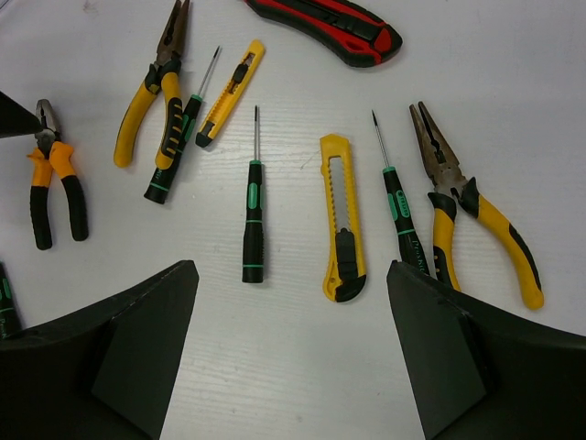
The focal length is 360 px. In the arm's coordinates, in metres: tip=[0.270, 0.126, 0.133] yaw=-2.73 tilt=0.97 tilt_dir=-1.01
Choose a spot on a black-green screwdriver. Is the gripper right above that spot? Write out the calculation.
Black-green screwdriver: at (409, 245)
Spot straight below the gripper: (327, 262)
Offset right in the image ~ 0.059 m
Offset up in the image ~ 0.012 m
Image right, in the arm's axes = (cos(yaw), sin(yaw)) = (cos(-2.73), sin(-2.73)) = (-0.916, -0.400)
Image up, in the arm's axes = (-sin(yaw), cos(yaw)) = (0.400, -0.916)
Move = offset right * image right + offset up * image up = 0.059 * (-0.916, -0.400) + 0.012 * (0.400, -0.916) = (-0.049, -0.035) m
New position = tip + move = (0.270, 0.126) + (-0.049, -0.035) = (0.221, 0.091) m
Length of the move = sqrt((-0.049)**2 + (-0.035)**2) = 0.060 m
Lined up (within 0.02 m)? 0.060 >= 0.02, so no
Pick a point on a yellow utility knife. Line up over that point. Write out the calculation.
Yellow utility knife: at (344, 280)
Spot straight below the gripper: (327, 262)
Offset right in the image ~ 0.012 m
Offset up in the image ~ -0.013 m
Image right, in the arm's axes = (cos(yaw), sin(yaw)) = (cos(-2.73), sin(-2.73)) = (-0.916, -0.400)
Image up, in the arm's axes = (-sin(yaw), cos(yaw)) = (0.400, -0.916)
Move = offset right * image right + offset up * image up = 0.012 * (-0.916, -0.400) + (-0.013) * (0.400, -0.916) = (-0.016, 0.007) m
New position = tip + move = (0.270, 0.126) + (-0.016, 0.007) = (0.254, 0.133) m
Length of the move = sqrt((-0.016)**2 + 0.007**2) = 0.017 m
Lined up already (within 0.02 m)? 0.017 < 0.02, so yes
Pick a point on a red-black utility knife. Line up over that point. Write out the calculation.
Red-black utility knife: at (359, 37)
Spot straight below the gripper: (327, 262)
Offset right in the image ~ 0.028 m
Offset up in the image ~ 0.168 m
Image right, in the arm's axes = (cos(yaw), sin(yaw)) = (cos(-2.73), sin(-2.73)) = (-0.916, -0.400)
Image up, in the arm's axes = (-sin(yaw), cos(yaw)) = (0.400, -0.916)
Move = offset right * image right + offset up * image up = 0.028 * (-0.916, -0.400) + 0.168 * (0.400, -0.916) = (0.042, -0.165) m
New position = tip + move = (0.270, 0.126) + (0.042, -0.165) = (0.312, -0.039) m
Length of the move = sqrt(0.042**2 + (-0.165)**2) = 0.170 m
Lined up already (within 0.02 m)? 0.170 >= 0.02, so no
